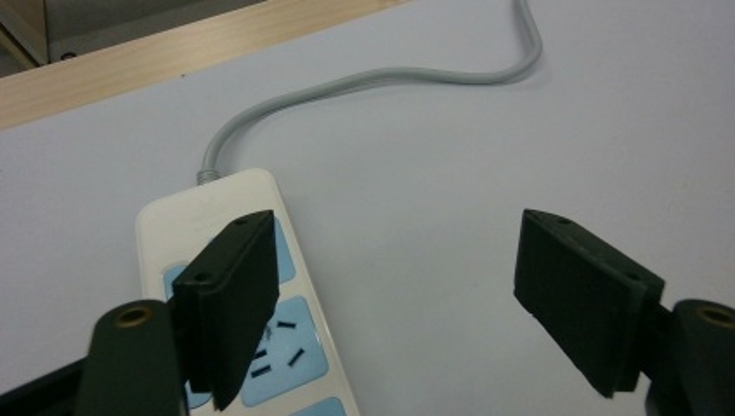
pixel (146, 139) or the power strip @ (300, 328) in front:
The power strip @ (300, 328).
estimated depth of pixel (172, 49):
0.34 m.
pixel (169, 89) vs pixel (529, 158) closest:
Pixel (529, 158).
